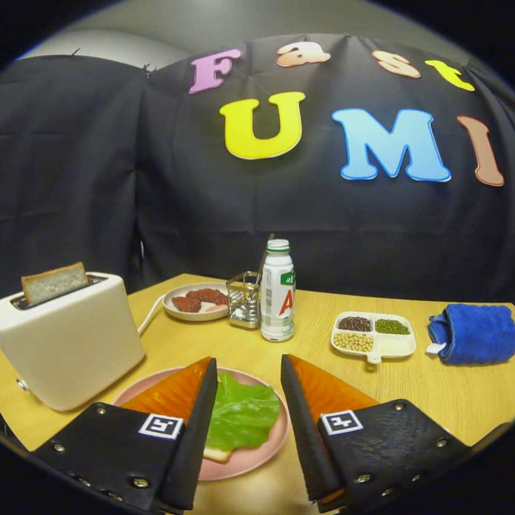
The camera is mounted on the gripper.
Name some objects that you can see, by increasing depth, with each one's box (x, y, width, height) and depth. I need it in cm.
- green lettuce leaf: [206, 372, 74, 79]; 21.3 cm
- white divided tray: [330, 312, 86, 52]; 34.5 cm
- white bottle: [260, 239, 35, 103]; 39.1 cm
- metal wire basket: [226, 271, 34, 57]; 46.0 cm
- blue letter M: [332, 109, 119, 73]; 48.3 cm
- meat patty: [172, 297, 29, 16]; 56.4 cm
- meat patty: [197, 288, 30, 17]; 62.4 cm
- yellow letter U: [220, 92, 85, 68]; 71.5 cm

